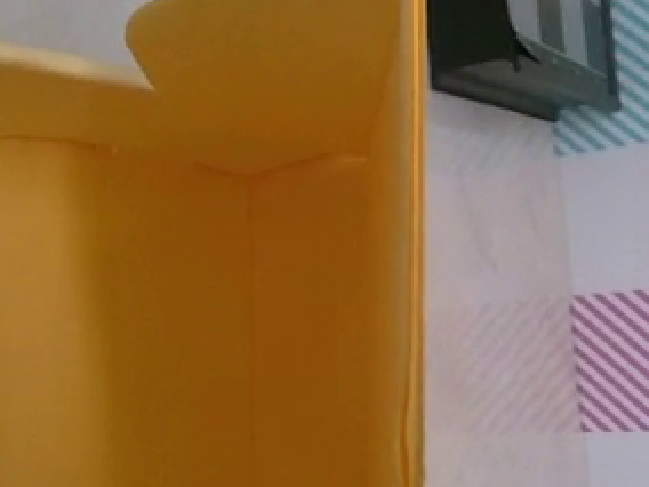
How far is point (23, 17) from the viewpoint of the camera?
0.221 meters

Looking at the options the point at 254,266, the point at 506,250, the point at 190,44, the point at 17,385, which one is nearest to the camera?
the point at 190,44

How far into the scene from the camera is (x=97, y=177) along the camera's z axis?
20.5 centimetres

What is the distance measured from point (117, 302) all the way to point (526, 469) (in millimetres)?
319

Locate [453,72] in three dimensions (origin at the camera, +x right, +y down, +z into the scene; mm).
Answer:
(58, -76, 408)

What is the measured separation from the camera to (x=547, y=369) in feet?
1.667

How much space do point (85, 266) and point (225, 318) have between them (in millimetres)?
39

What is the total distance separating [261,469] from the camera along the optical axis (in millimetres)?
222

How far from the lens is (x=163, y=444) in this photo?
20.8 centimetres

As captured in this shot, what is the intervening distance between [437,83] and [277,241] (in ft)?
0.696

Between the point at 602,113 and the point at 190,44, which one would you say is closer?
the point at 190,44

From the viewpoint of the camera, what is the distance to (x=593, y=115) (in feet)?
1.809

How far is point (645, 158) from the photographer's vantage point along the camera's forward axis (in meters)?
0.535

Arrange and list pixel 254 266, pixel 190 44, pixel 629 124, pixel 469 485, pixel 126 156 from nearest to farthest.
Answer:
pixel 190 44 < pixel 126 156 < pixel 254 266 < pixel 469 485 < pixel 629 124

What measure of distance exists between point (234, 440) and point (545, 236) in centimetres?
34.5

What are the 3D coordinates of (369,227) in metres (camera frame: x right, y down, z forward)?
(0.010, -0.003, 0.198)

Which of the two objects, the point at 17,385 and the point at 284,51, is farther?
the point at 17,385

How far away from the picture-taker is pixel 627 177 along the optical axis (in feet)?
1.773

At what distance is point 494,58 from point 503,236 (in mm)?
109

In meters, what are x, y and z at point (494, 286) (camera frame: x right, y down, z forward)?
(0.087, 0.022, 0.452)

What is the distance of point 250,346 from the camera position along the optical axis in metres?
0.228

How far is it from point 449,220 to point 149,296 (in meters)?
0.226

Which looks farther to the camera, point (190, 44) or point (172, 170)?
point (172, 170)
